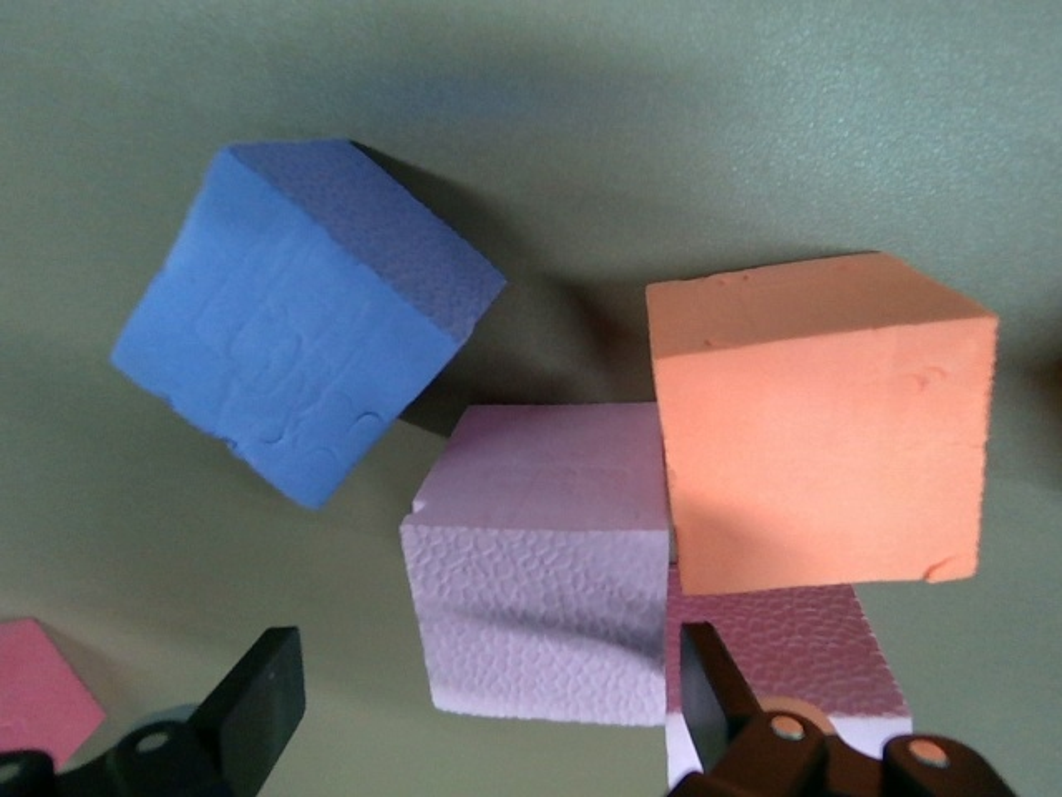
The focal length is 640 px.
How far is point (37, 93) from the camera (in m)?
0.180
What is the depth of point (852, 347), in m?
0.118
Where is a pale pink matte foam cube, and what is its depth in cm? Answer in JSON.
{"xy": [802, 643], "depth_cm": 17.8}
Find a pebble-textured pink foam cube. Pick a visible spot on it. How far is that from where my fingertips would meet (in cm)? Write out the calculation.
Where the fingertips would meet: pixel (492, 635), depth ≈ 16.4 cm
Pebble-textured pink foam cube: pixel (536, 527), depth ≈ 13.9 cm
Ahead = object depth - fingertip depth = 13.9 - 16.4 = -2.5 cm
Right of the fingertips ≈ 1.1 cm
Down from the fingertips ≈ -3.3 cm
Straight-line distance = sqrt(ahead^2 + right^2 + down^2) = sqrt((-2.5)^2 + 1.1^2 + (-3.3)^2) = 4.3 cm
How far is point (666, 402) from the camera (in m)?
0.127
